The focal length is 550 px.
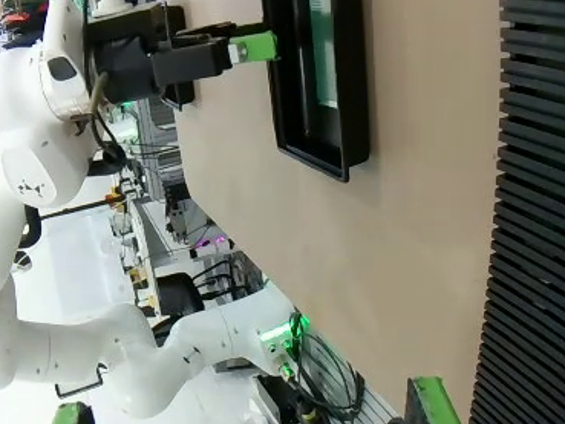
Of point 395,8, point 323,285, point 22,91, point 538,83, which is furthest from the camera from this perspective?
point 323,285

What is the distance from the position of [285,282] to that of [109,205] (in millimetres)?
2324

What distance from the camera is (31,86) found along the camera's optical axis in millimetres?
467

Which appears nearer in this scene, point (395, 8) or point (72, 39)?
point (395, 8)

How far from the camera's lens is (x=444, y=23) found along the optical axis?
0.33 metres

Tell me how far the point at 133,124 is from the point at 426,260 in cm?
241.7

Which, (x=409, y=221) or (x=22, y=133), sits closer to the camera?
(x=409, y=221)

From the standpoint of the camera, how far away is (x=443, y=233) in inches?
15.01

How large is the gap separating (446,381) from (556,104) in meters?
0.25

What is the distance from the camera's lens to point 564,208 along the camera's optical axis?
0.813ft

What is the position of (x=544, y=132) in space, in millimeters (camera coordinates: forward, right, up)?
(250, 128, 41)

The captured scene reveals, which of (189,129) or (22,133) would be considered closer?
(22,133)

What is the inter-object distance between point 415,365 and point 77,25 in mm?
419

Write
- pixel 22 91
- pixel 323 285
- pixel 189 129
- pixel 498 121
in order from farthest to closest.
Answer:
1. pixel 189 129
2. pixel 323 285
3. pixel 22 91
4. pixel 498 121

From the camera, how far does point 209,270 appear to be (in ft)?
11.15

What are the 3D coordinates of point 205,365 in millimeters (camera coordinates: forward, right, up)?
(1050, -150, -299)

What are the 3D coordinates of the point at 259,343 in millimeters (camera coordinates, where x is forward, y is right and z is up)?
(1081, -46, -261)

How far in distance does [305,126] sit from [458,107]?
0.22m

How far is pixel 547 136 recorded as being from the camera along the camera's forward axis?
0.25 m

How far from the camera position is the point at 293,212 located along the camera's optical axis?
63.2cm

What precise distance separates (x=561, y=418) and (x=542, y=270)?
0.289 ft

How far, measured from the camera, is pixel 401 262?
1.442 ft

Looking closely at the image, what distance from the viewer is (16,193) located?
0.52 meters
